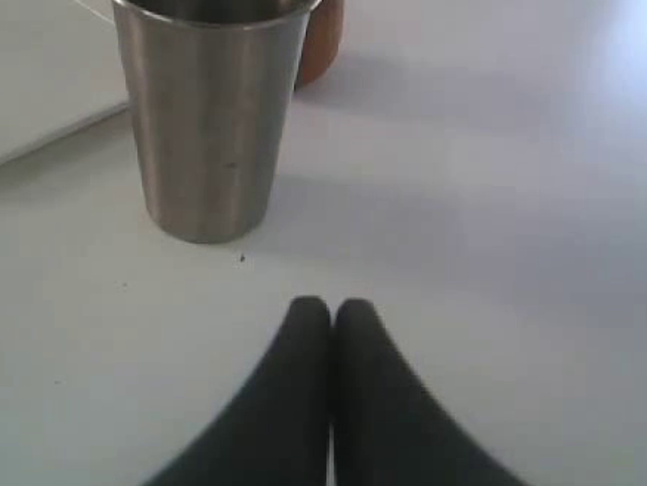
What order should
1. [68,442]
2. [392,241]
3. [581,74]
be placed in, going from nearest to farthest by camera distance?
[68,442]
[392,241]
[581,74]

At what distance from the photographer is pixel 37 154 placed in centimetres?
38.9

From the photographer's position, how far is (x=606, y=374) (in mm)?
317

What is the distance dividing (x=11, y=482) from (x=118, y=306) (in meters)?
0.082

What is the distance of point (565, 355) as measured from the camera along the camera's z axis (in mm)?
323

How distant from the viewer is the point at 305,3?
0.967 ft

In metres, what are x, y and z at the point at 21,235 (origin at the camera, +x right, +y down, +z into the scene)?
(-0.141, -0.004, 0.343)

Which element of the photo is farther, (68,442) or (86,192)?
(86,192)

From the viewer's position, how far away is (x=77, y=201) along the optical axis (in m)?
0.365

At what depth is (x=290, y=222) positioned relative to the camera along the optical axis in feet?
1.211

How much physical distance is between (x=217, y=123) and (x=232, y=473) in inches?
8.76

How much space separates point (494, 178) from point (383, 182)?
0.066 m

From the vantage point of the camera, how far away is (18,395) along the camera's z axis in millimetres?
282

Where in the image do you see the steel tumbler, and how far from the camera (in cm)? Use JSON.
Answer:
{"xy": [213, 77], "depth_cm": 26.2}

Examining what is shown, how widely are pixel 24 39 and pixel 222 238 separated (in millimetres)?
230

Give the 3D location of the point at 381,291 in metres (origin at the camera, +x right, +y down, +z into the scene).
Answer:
(0.027, 0.022, 0.340)

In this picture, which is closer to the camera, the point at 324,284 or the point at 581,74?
the point at 324,284

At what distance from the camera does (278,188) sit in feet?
1.277
